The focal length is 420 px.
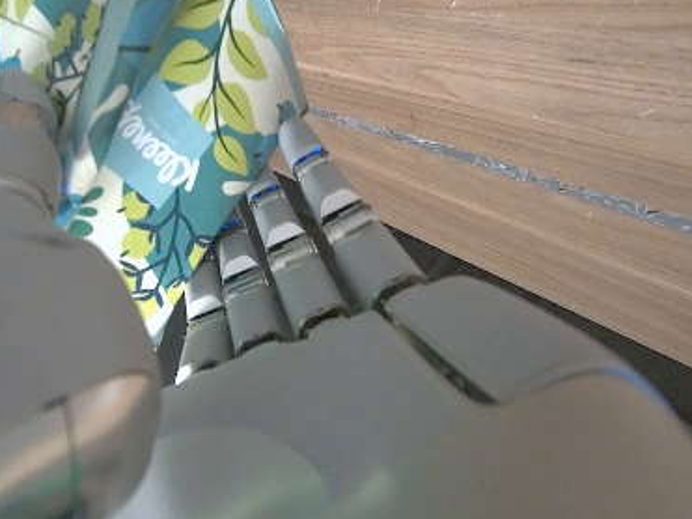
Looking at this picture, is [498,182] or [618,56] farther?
[498,182]

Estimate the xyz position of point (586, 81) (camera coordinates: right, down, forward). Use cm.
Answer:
(15.3, -10.9, 31.6)

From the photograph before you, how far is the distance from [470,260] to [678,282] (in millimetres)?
262

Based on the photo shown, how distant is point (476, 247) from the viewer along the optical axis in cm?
65.3

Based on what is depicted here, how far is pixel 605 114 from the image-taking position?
13.13 inches

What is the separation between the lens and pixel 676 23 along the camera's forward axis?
0.847 feet

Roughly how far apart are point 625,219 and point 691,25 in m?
0.193

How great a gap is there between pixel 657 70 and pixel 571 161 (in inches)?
4.31

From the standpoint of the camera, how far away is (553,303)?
26.10 inches

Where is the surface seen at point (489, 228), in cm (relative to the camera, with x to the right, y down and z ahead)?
(17.1, -3.7, 58.0)

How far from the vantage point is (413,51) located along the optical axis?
370mm

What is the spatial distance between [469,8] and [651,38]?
0.331 ft

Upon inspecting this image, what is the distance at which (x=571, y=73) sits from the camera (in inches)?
12.46

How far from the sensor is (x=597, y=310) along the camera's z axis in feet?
2.001

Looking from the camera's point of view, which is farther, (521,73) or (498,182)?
(498,182)

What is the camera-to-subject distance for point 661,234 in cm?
41.6

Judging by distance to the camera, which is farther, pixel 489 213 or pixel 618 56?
pixel 489 213

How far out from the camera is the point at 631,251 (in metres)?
0.462

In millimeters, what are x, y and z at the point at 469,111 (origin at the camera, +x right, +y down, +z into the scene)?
(103, -122, 401)

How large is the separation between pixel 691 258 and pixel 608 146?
135 millimetres

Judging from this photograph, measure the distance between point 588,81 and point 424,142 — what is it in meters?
0.189
